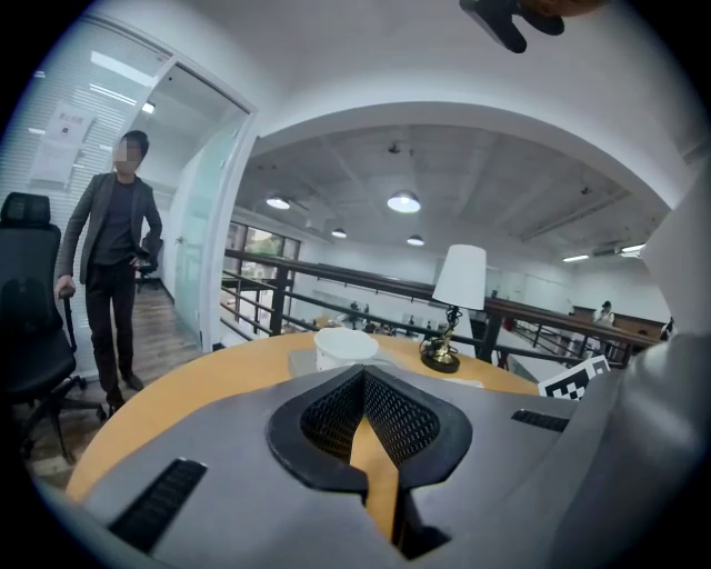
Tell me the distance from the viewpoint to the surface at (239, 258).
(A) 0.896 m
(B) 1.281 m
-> B
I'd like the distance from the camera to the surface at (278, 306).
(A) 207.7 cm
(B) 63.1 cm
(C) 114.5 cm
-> C
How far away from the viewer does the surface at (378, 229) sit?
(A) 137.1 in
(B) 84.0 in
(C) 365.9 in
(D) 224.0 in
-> D
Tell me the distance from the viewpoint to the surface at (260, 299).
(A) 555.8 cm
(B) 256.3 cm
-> A
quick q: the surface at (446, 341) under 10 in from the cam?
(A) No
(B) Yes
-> A
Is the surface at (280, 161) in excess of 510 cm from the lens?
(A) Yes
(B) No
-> B
